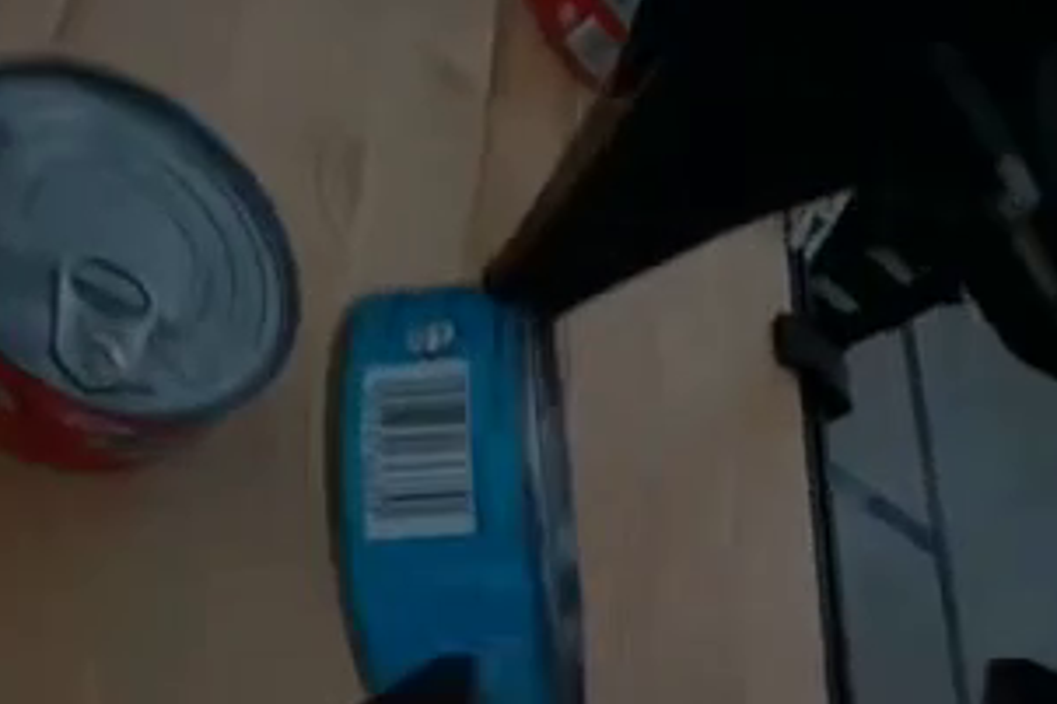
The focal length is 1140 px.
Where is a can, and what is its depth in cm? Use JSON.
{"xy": [78, 264], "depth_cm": 23.6}
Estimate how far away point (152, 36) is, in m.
0.315
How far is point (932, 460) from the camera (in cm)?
274.6
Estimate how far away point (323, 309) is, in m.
0.328
